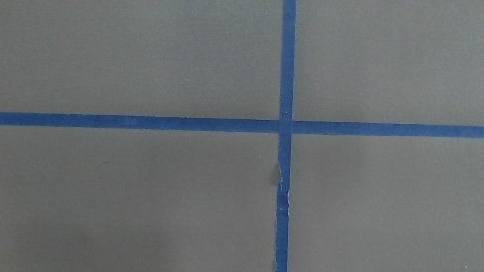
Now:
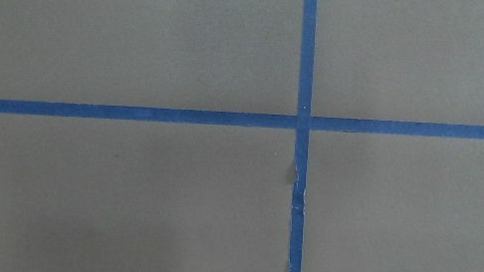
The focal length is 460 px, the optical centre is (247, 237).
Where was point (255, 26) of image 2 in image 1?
[236, 34]
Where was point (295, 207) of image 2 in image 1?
[279, 209]
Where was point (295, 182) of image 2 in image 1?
[279, 184]
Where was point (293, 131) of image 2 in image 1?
[276, 134]
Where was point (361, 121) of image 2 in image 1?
[341, 123]
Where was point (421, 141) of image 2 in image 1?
[400, 142]
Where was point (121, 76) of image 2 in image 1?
[107, 86]
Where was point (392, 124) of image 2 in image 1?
[372, 125]
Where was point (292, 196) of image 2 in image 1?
[276, 198]
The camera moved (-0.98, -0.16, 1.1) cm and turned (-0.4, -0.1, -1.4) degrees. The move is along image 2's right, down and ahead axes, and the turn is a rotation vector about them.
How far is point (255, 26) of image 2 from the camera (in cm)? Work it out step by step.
Same point in image 1: (236, 34)
Lens distortion: small
Without the rotation = (236, 34) rotated by (0.4, 0.1, 1.4) degrees = (242, 30)
Shift in x = 242 - 255 = -13 px
Pixels from centre = 242 - 247 = -5 px
Depth = (focal length · move right - pixels from centre · move ahead) / shift = (460 · (-0.98) - (-5) · 1.1) / (-13) = (-450.8 - (-5.5)) / (-13) = -445.3 / (-13) = 34.3 cm
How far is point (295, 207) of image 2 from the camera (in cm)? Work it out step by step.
Same point in image 1: (279, 209)
Lens distortion: small
Without the rotation = (279, 209) rotated by (0.4, 0.1, 1.4) degrees = (281, 207)
Shift in x = 281 - 295 = -14 px
Pixels from centre = 281 - 247 = 34 px
Depth = (focal length · move right - pixels from centre · move ahead) / shift = (460 · (-0.98) - 34 · 1.1) / (-14) = (-450.8 - 37.4) / (-14) = -488.2 / (-14) = 34.9 cm
